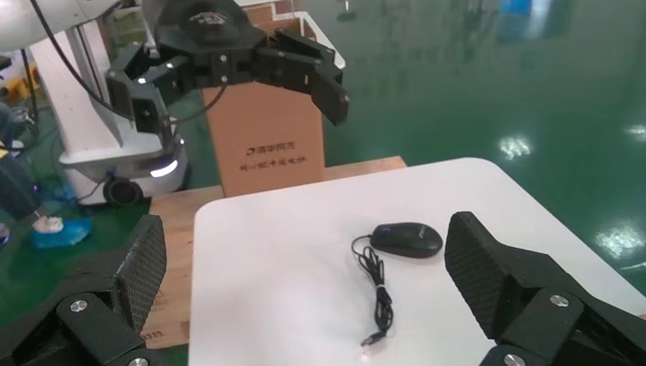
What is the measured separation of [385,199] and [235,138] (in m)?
0.918

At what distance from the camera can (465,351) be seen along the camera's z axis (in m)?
0.548

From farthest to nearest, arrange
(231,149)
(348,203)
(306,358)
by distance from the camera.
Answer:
(231,149), (348,203), (306,358)

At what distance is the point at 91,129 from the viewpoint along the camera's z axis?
6.880 ft

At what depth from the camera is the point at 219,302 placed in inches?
24.17

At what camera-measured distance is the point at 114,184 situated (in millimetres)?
2237

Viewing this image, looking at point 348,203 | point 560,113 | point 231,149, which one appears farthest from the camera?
point 560,113

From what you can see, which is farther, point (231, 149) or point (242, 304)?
point (231, 149)

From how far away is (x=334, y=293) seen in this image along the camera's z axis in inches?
24.80

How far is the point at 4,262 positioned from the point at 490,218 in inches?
91.55

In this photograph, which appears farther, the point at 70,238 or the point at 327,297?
the point at 70,238

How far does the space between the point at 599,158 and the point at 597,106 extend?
588 millimetres

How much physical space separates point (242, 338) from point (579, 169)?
217.5cm

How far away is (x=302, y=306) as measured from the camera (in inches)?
23.90

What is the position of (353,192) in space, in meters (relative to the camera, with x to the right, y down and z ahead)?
(0.055, 0.019, 0.849)

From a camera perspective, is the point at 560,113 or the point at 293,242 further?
the point at 560,113

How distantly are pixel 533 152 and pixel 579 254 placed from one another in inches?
73.11

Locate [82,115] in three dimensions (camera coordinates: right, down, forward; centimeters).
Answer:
(-114.9, -32.3, 205.0)

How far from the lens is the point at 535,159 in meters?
2.347

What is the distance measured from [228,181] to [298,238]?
1.030 m

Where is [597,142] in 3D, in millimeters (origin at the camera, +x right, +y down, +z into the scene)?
(1405, -206, 2448)

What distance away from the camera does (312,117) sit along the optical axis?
1624mm

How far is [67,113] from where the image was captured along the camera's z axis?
203.3 centimetres
